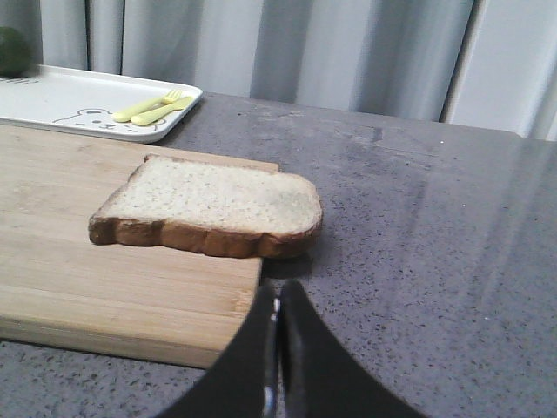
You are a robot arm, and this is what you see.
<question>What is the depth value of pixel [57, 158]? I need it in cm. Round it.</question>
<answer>About 36 centimeters</answer>
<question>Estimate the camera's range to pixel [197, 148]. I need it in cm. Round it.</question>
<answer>About 47 centimeters</answer>
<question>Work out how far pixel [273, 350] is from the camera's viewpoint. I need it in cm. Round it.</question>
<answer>About 8 centimeters</answer>
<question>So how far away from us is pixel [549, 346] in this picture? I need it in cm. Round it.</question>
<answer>About 25 centimeters</answer>
